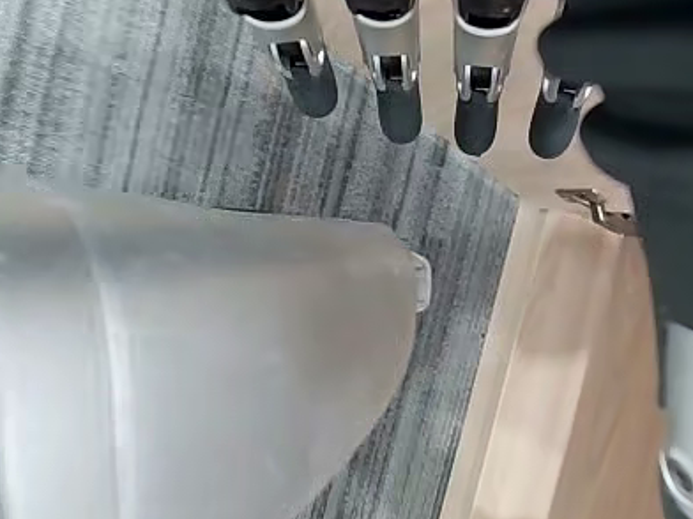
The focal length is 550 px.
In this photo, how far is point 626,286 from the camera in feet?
1.907

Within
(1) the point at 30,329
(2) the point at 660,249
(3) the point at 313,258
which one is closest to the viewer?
(2) the point at 660,249

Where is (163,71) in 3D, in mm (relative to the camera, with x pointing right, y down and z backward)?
(-158, -167, -535)

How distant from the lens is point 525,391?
577mm

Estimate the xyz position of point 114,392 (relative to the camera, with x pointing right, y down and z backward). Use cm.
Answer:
(-4.0, 2.3, -10.4)

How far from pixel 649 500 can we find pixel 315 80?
0.685m

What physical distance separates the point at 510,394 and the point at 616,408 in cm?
14.0

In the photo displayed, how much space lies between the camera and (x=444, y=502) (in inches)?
25.21

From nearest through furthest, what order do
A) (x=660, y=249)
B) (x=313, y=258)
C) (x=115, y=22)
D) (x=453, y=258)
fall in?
(x=660, y=249) → (x=313, y=258) → (x=115, y=22) → (x=453, y=258)

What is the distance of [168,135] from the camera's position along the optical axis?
21.31 inches

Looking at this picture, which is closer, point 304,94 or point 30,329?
point 30,329

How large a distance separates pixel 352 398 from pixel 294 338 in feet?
0.105

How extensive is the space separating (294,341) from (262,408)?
0.018 meters

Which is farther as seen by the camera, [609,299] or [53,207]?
[609,299]

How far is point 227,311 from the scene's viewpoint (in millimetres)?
124

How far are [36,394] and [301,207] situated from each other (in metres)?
0.484

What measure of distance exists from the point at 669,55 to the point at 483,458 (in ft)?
1.944

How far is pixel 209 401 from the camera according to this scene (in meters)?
0.117

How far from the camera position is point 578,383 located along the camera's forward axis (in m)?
0.586

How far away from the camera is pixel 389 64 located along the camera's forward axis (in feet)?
0.524

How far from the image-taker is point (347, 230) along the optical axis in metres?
0.204

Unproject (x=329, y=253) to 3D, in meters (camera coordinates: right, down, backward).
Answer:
(-0.005, -0.002, -0.171)

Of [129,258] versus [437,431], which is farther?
[437,431]
